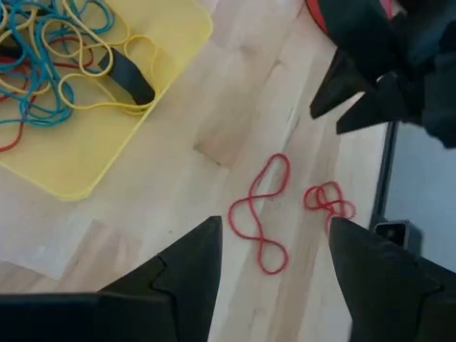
In the left-right direction, the dark block at pixel 132,82 is displaced from the claw by 113 millimeters to the left.
The vertical component of the dark block at pixel 132,82's offset from the gripper axis, in the wrist image, is 40 millimeters up.
Counting only the direction the gripper points, the dark block at pixel 132,82 is ahead of the jaw tips by 184 millimeters.
